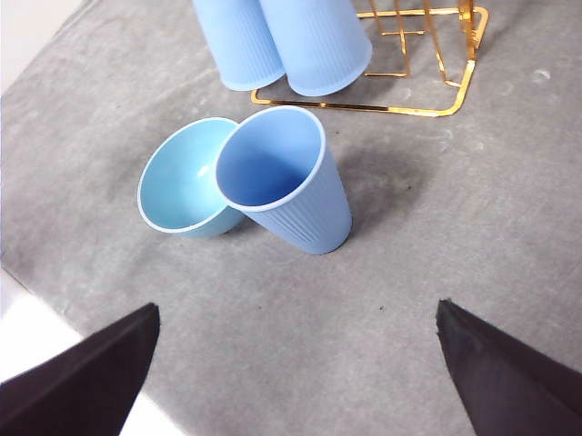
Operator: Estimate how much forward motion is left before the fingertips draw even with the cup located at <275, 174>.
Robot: About 21.2 cm.
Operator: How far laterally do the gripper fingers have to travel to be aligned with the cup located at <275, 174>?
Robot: Looks like 1.8 cm to the left.
